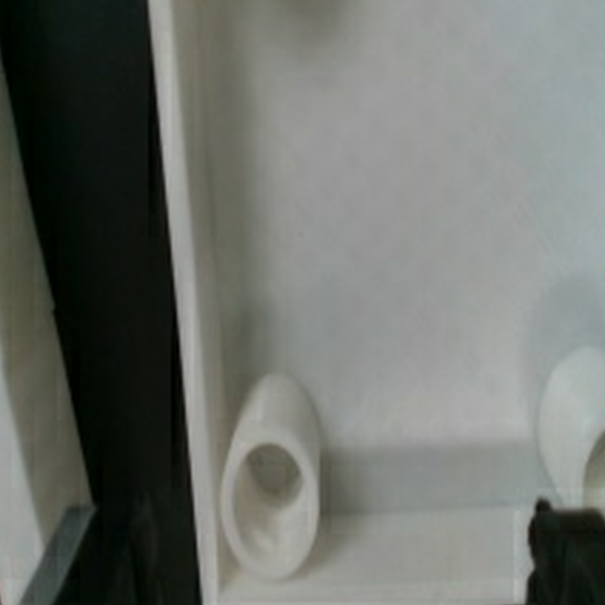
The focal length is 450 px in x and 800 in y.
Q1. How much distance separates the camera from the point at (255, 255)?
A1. 0.162m

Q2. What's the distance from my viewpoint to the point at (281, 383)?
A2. 0.166m

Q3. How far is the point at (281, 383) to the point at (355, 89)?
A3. 0.064m

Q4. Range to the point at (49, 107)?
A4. 0.160m

